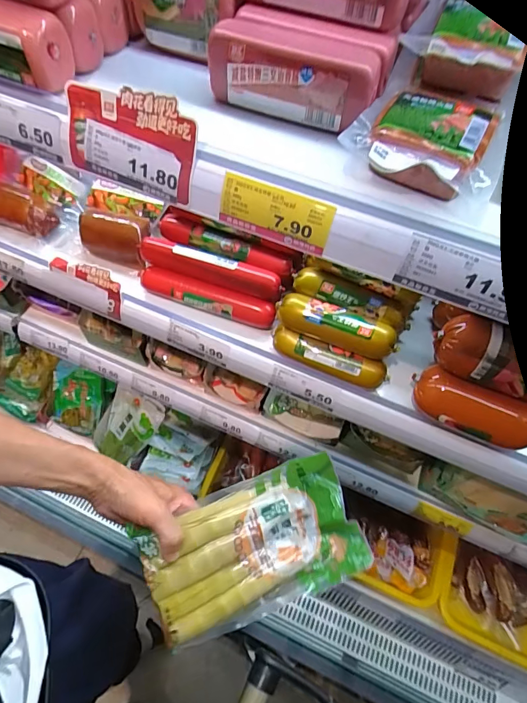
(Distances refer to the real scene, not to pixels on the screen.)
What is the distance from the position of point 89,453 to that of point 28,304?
492 millimetres

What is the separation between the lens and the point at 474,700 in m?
0.842

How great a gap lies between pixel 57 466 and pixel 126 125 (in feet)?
1.076

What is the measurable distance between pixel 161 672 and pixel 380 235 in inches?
47.78

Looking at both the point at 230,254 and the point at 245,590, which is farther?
the point at 230,254

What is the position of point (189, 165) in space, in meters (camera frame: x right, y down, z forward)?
(-0.059, -0.147, 0.324)

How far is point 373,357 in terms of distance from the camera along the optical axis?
45.7 centimetres

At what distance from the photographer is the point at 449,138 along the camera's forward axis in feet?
0.931

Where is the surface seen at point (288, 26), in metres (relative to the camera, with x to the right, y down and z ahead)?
(0.020, -0.259, 0.328)

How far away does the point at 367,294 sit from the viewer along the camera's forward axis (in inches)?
18.53

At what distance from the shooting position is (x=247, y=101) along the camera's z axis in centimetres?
34.4

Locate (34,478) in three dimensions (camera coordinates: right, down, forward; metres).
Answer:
(-0.230, 0.128, 0.413)

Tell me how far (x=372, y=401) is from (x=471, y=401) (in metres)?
0.110

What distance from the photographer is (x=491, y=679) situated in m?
0.846

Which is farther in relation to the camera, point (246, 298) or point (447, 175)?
point (246, 298)

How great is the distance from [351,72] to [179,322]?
0.342 m

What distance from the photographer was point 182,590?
0.423 metres

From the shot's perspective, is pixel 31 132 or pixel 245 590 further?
pixel 245 590

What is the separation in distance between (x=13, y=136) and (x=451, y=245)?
38.1cm

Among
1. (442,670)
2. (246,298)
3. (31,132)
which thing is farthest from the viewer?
(442,670)

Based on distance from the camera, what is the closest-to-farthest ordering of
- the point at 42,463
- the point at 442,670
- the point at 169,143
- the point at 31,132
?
the point at 169,143, the point at 31,132, the point at 42,463, the point at 442,670

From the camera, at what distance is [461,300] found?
0.991 feet

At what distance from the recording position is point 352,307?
472 millimetres
